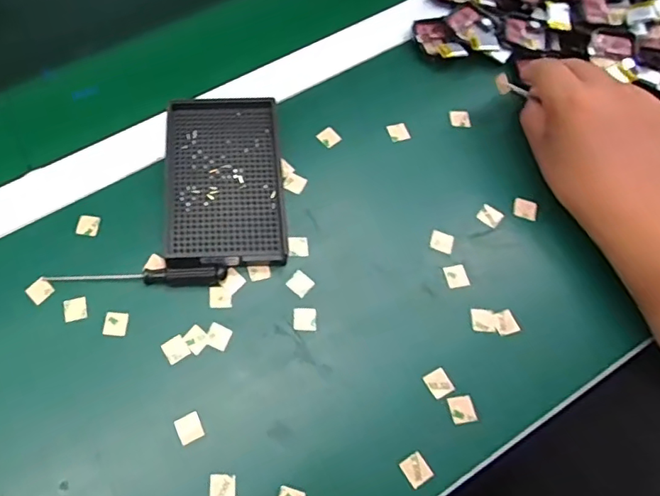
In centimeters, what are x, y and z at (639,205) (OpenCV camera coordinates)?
(20.3, -3.3, 39.9)

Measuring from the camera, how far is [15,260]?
0.350 meters

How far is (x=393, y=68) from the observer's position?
1.531 feet

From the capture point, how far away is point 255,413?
35.0 centimetres

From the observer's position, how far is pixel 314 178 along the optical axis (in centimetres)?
42.0

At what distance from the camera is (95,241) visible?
36.8cm

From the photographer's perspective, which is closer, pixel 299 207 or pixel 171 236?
pixel 171 236

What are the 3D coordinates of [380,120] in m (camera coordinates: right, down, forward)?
(0.040, -0.111, 0.452)

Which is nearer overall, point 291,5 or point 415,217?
point 415,217

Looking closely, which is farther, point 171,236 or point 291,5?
point 291,5

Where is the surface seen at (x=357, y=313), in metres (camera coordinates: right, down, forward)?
(0.016, 0.045, 0.386)

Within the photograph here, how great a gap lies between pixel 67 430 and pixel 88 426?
1.4 centimetres

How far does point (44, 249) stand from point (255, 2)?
378 mm

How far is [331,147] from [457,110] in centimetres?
11.6

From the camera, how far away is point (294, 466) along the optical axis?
0.345 m

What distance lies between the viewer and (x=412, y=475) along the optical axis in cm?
35.7

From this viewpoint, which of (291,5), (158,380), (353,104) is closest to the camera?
(158,380)

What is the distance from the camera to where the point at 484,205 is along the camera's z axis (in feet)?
1.431

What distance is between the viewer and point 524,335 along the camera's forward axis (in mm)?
405

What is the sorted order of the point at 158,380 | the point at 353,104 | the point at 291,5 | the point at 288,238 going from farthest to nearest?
the point at 291,5
the point at 353,104
the point at 288,238
the point at 158,380

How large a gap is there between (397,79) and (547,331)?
0.230 meters

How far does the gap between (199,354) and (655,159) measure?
33.5 centimetres

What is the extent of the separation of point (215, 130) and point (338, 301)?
165 mm
